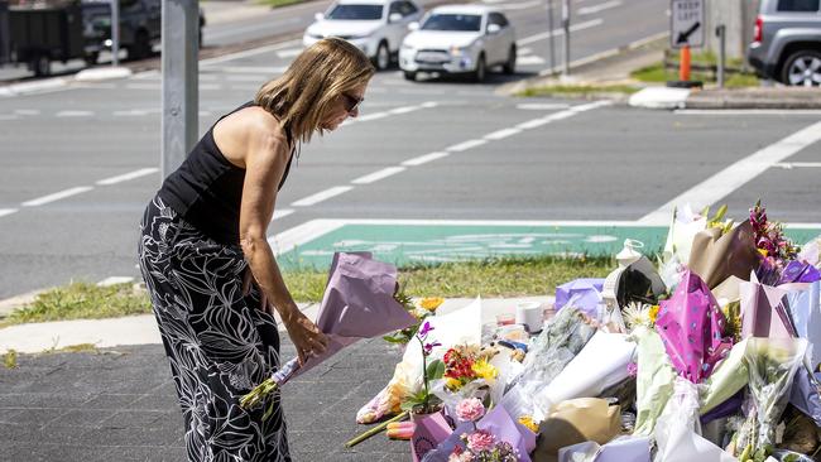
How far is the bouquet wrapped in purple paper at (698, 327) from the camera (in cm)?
483.6
